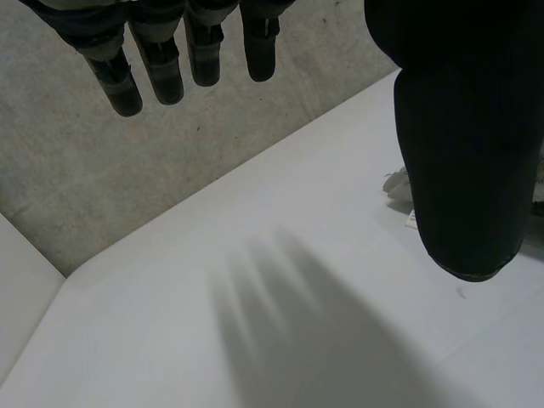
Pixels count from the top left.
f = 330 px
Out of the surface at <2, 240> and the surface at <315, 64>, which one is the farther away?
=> That would be the surface at <315, 64>.
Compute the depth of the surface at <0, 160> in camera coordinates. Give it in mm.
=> Approximately 546 millimeters.
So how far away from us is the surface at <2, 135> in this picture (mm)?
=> That's 536 millimeters.
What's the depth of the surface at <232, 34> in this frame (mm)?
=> Estimated at 587 millimeters.
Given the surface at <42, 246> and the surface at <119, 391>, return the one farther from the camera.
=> The surface at <42, 246> is the farther one.
